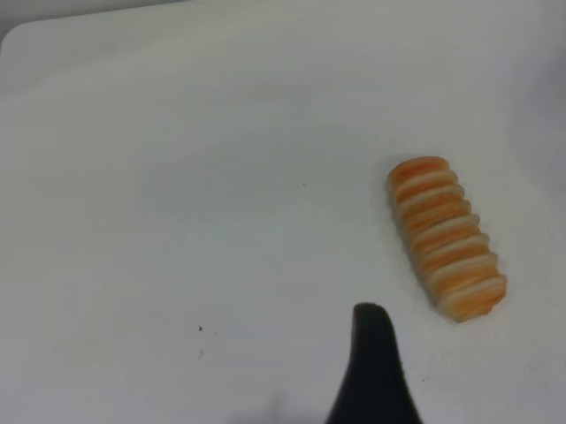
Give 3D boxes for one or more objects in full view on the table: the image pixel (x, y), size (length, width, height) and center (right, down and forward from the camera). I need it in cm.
- orange ridged bread: [453, 259]; [14.3, 6.0, 4.2]; [13.7, 2.3, 47.0] cm

